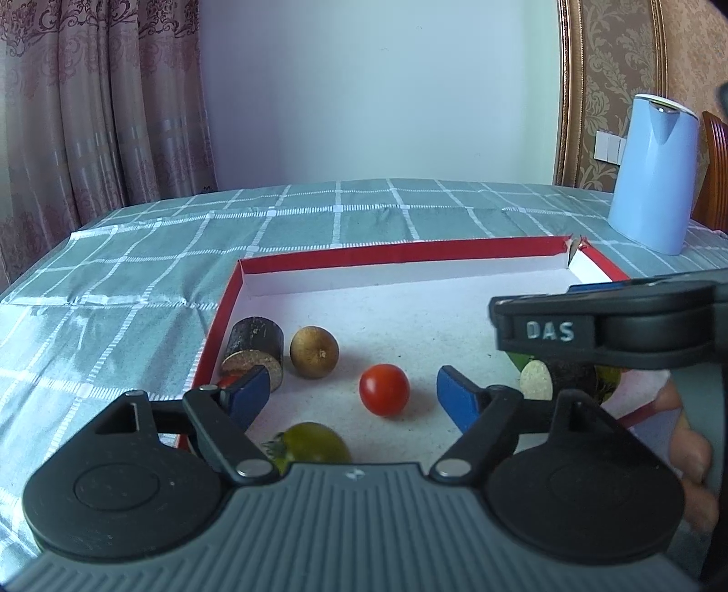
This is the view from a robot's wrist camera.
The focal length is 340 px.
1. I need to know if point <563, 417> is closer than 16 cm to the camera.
Yes
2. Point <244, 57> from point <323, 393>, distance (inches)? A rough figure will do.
Around 48 in.
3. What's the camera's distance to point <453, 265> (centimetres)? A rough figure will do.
It's about 28 cm away.
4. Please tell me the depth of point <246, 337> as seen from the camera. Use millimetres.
I'd estimate 180 mm.
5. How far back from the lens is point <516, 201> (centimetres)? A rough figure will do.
It's about 49 cm away.
